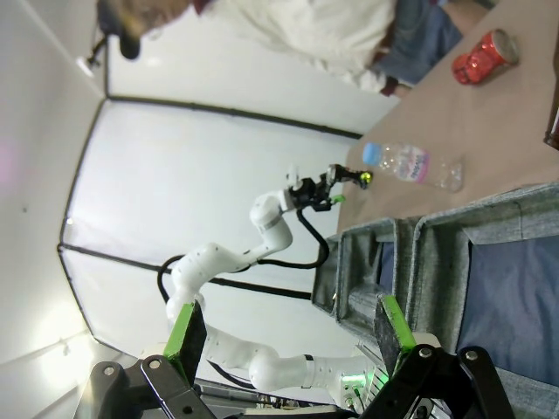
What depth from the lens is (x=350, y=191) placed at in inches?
43.59

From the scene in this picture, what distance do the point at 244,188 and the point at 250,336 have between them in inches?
29.43

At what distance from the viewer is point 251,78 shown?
1.48 m

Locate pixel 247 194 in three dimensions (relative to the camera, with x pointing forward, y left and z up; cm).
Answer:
(160.1, 16.3, 10.8)

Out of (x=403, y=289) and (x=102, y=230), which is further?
(x=102, y=230)

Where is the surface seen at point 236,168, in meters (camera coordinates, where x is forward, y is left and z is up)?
(1.617, 0.224, 0.245)

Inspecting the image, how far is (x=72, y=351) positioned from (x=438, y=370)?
2.54m

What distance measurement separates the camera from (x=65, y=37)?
1.47m

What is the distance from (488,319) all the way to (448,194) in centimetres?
23.8

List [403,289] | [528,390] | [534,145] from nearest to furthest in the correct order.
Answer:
[528,390], [534,145], [403,289]

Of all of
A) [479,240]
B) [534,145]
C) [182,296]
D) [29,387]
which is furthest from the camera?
[29,387]

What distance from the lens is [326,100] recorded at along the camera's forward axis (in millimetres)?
1573

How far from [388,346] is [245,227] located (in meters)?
1.47

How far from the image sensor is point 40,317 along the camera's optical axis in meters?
1.56

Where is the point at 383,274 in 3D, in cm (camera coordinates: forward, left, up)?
(68.0, -23.3, -13.2)

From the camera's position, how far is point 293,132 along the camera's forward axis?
1.70m

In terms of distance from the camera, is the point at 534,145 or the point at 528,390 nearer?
the point at 528,390

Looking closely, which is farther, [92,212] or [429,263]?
[92,212]

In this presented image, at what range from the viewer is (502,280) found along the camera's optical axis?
0.32 meters

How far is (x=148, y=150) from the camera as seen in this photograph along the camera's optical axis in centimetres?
157.3

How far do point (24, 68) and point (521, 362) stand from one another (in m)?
2.23

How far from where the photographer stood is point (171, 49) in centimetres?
132.1

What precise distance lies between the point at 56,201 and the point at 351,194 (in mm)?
1824
